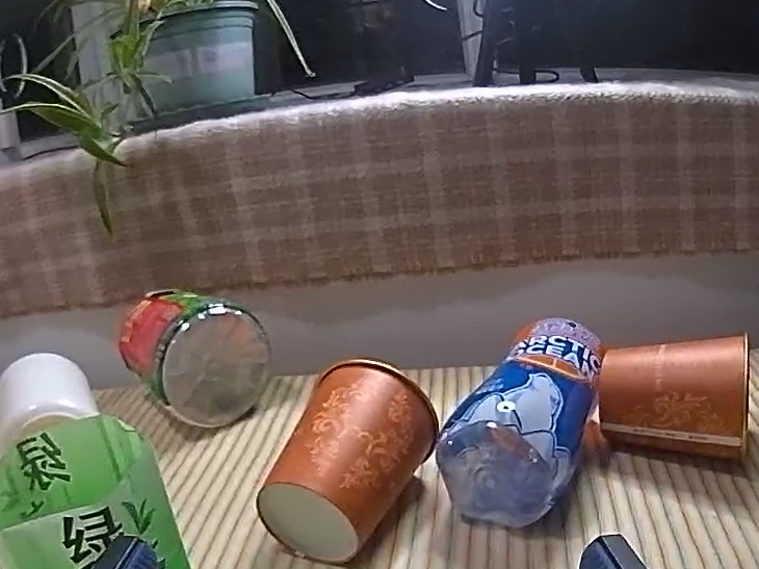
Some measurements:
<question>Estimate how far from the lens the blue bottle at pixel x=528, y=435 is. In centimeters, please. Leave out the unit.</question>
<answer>27.5</answer>
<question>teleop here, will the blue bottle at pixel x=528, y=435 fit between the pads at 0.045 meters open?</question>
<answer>nope</answer>
